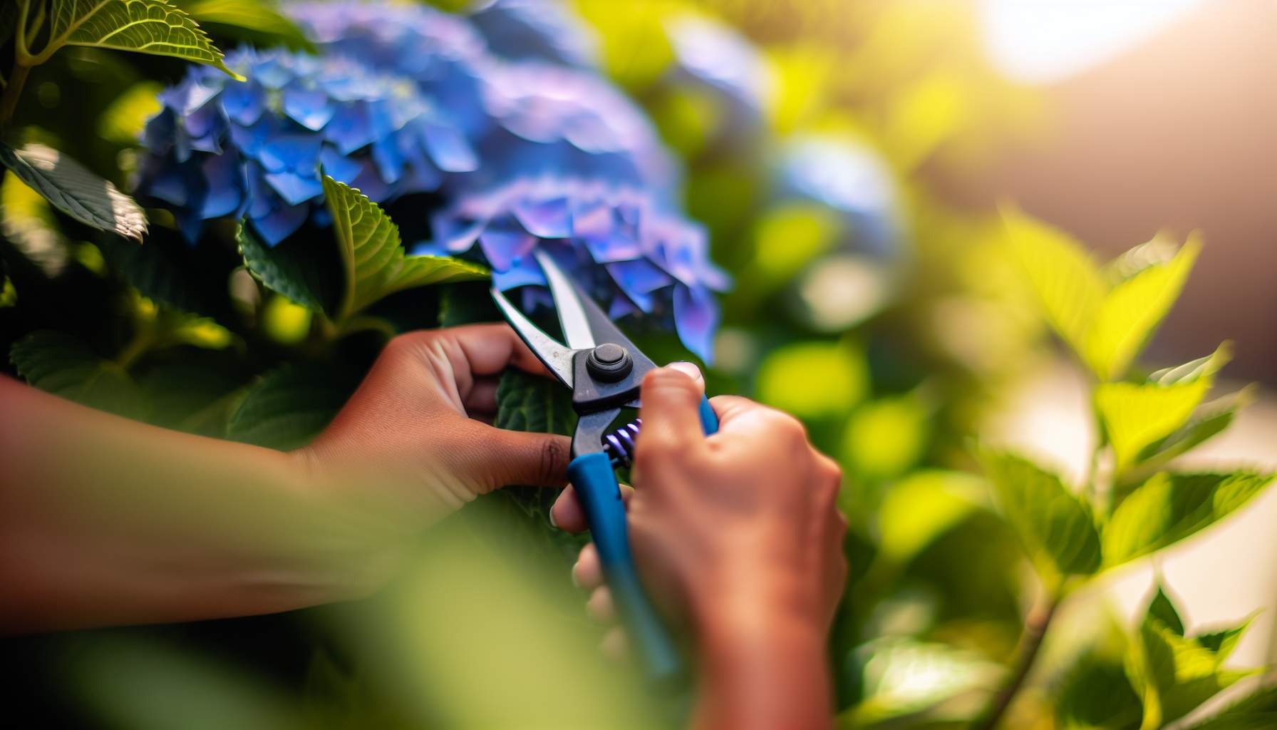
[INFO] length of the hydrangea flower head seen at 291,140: 156 millimetres
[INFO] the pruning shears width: 69 millimetres
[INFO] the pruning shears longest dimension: 208 millimetres
